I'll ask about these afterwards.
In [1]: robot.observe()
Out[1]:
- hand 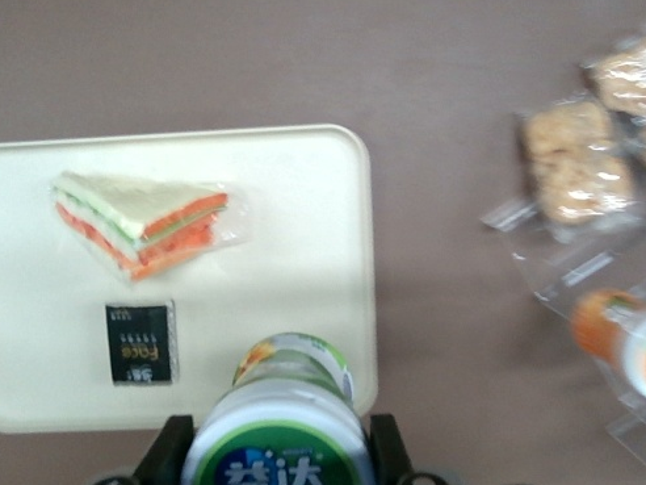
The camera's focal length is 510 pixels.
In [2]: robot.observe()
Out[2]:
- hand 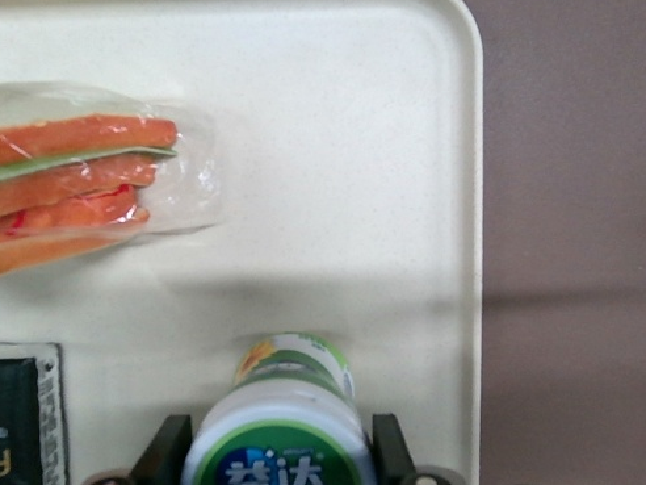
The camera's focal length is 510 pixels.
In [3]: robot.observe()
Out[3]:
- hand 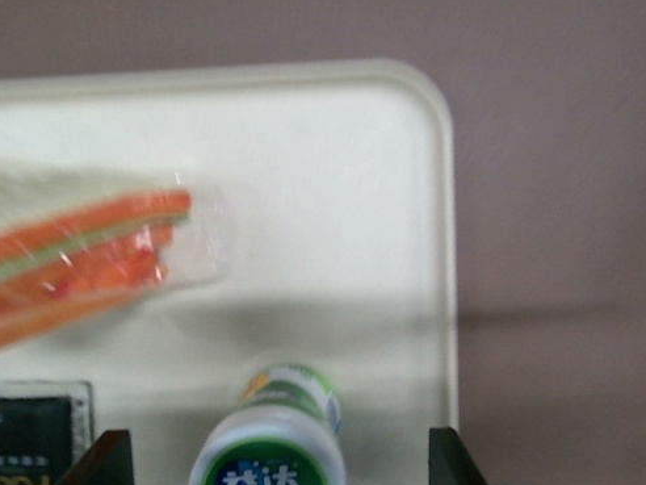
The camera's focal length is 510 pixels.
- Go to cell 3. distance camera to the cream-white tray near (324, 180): 25.0 cm
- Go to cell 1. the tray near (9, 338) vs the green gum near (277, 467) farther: The tray
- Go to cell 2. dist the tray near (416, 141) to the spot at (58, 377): 18.8 cm
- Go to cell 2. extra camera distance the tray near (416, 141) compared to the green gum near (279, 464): 8.4 cm
